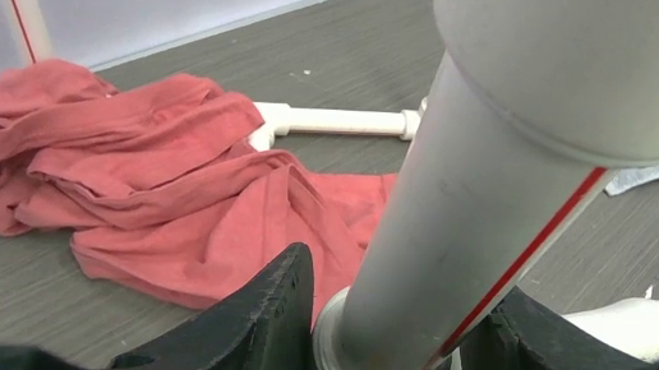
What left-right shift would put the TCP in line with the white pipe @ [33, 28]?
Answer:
Left by 27.7 cm.
